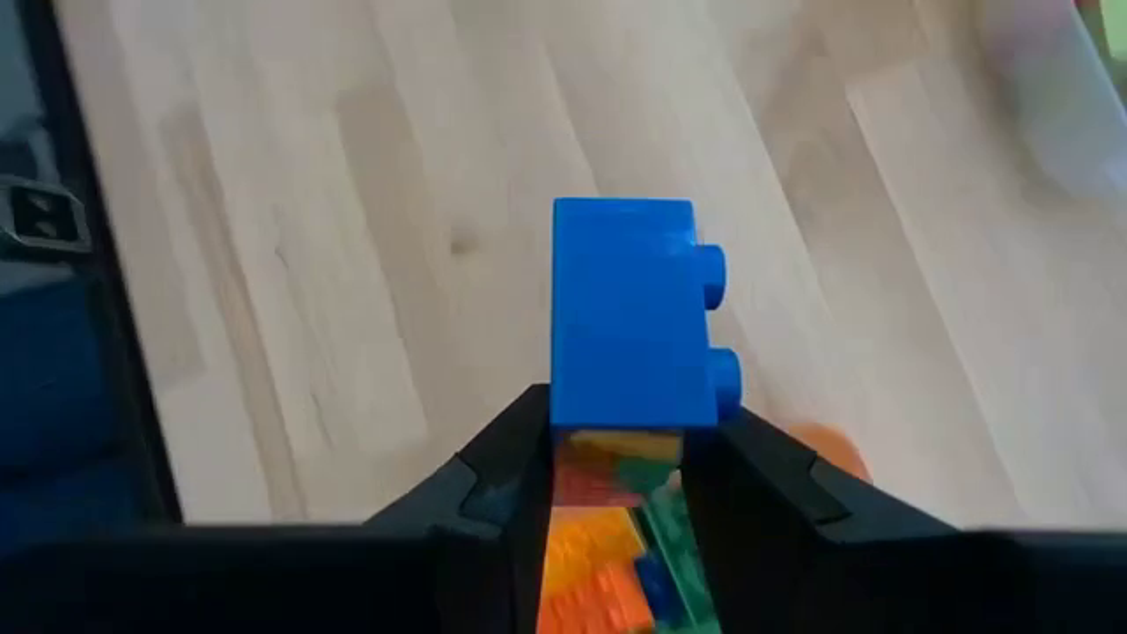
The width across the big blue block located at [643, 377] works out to 1.9 cm.
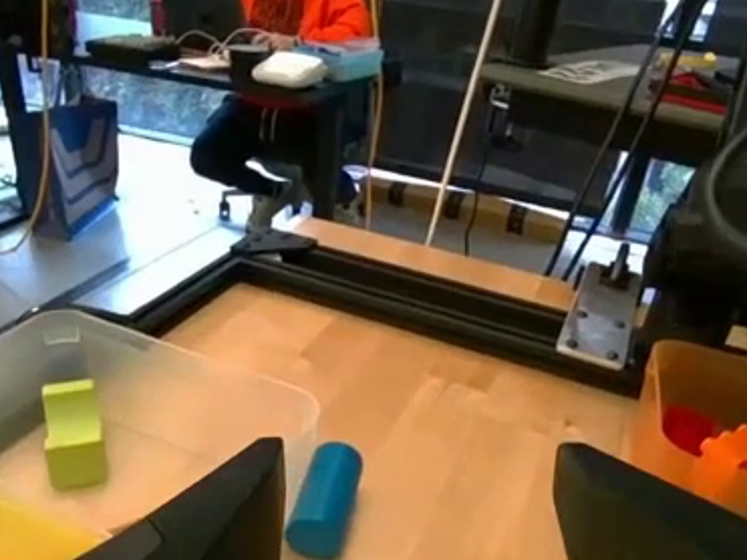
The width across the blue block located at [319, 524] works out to 2.9 cm.
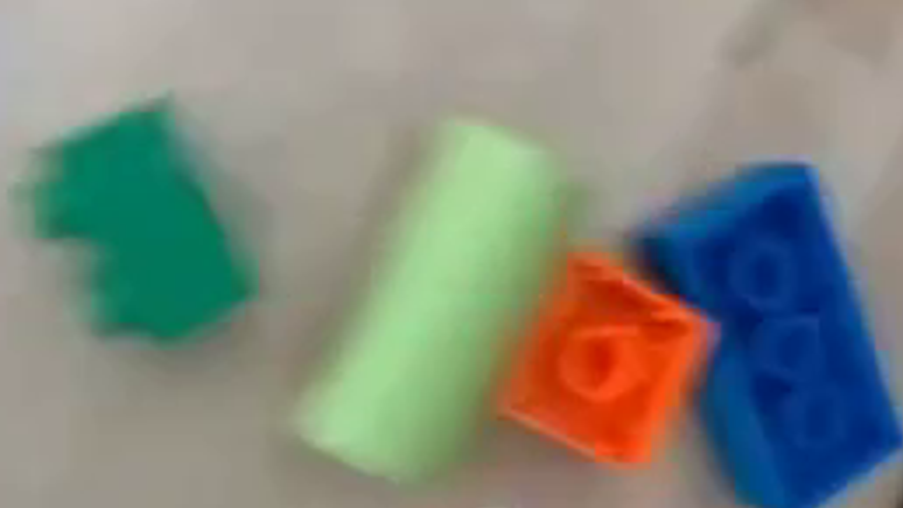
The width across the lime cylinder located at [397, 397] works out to 2.6 cm.
